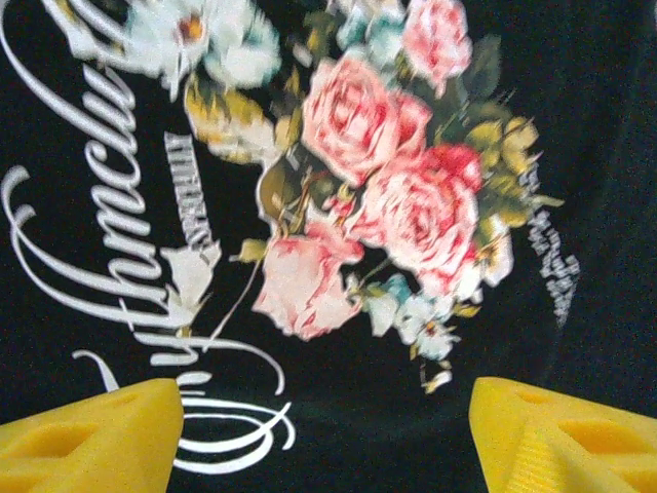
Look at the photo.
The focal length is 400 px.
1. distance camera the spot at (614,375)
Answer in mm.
Approx. 285 millimetres
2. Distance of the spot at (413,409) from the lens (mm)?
Approx. 204 millimetres
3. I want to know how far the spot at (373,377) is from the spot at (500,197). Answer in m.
Approx. 0.135 metres
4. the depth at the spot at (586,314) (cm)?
Approx. 27.3 centimetres
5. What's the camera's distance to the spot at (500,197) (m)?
Approx. 0.245 metres
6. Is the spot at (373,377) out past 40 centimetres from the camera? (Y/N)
N
